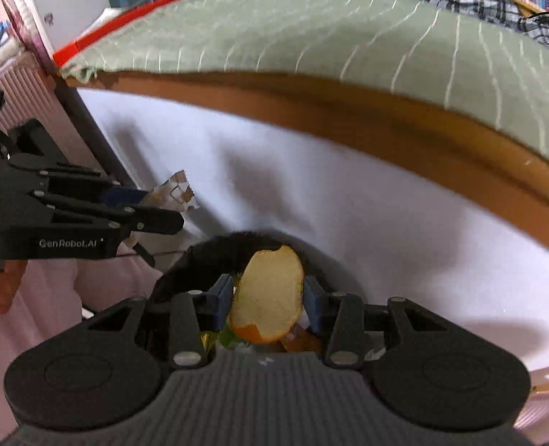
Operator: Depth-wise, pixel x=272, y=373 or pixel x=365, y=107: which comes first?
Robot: Pixel x=272, y=373
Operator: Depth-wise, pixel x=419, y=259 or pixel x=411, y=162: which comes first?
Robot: Pixel x=411, y=162
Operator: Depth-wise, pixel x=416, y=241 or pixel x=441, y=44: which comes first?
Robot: Pixel x=441, y=44
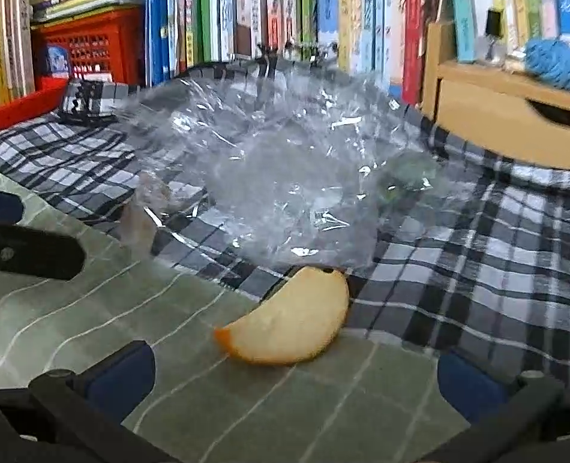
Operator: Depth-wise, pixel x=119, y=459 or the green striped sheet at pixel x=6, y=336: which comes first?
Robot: Pixel x=119, y=459
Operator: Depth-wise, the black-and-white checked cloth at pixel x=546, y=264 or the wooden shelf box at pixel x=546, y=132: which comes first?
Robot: The black-and-white checked cloth
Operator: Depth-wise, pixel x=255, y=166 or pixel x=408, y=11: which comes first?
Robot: Pixel x=255, y=166
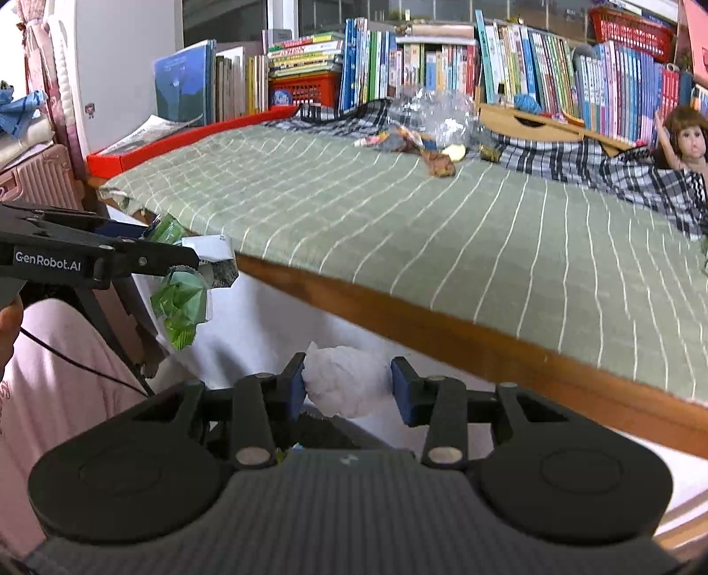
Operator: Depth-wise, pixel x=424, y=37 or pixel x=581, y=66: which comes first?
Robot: Pixel x=581, y=66
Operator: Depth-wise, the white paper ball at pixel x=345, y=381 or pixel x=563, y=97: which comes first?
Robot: The white paper ball at pixel x=345, y=381
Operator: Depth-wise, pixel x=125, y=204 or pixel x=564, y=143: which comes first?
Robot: Pixel x=125, y=204
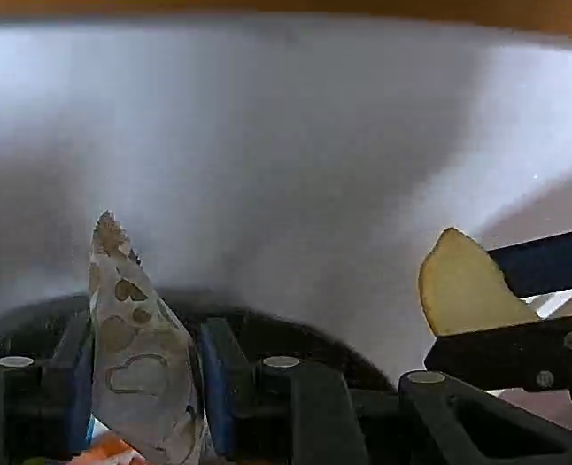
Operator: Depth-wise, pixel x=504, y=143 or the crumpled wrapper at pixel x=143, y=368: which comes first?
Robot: The crumpled wrapper at pixel x=143, y=368
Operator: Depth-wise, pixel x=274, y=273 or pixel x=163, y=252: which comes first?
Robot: Pixel x=163, y=252
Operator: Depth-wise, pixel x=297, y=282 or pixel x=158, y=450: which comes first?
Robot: Pixel x=158, y=450
